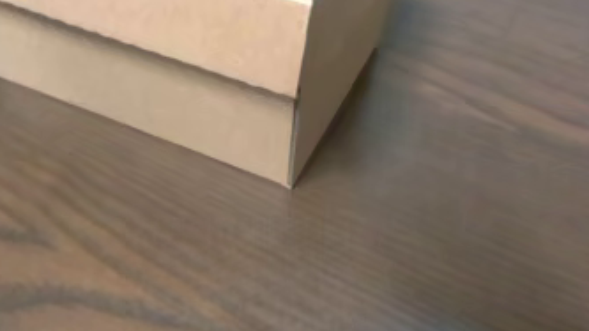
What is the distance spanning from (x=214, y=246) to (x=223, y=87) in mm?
71

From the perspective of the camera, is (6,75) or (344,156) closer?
(344,156)

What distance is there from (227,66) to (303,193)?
80mm

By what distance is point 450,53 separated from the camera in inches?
14.20

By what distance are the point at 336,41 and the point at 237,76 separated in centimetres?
5.1

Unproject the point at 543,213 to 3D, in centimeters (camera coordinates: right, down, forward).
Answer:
(11.6, 2.3, 28.1)

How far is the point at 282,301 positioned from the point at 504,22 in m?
0.25

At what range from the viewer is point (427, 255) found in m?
0.26

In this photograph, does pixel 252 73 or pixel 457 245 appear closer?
pixel 252 73

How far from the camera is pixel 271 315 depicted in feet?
0.77

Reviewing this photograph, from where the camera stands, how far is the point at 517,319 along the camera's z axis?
242 mm

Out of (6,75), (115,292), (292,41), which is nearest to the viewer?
(292,41)

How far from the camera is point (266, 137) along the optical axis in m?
0.26

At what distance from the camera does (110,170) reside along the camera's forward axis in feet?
0.92

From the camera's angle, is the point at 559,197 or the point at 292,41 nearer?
the point at 292,41

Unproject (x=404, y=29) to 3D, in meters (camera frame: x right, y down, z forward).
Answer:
(0.068, -0.085, 0.375)

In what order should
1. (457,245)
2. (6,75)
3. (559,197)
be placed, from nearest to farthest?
1. (457,245)
2. (559,197)
3. (6,75)

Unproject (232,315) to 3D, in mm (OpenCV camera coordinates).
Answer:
(-26, 62, 233)

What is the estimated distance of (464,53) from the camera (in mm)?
361

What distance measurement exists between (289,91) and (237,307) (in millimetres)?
91

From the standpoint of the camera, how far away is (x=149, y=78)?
264 mm

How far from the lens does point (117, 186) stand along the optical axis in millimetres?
274

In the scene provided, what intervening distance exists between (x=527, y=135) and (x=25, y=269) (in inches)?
10.20
